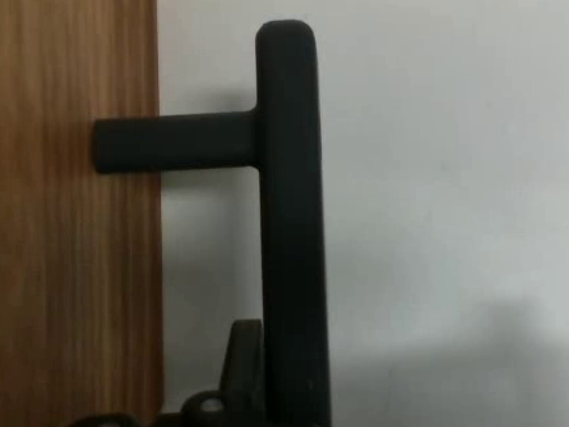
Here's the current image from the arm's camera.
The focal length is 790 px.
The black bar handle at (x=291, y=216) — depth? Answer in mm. approx. 174 mm
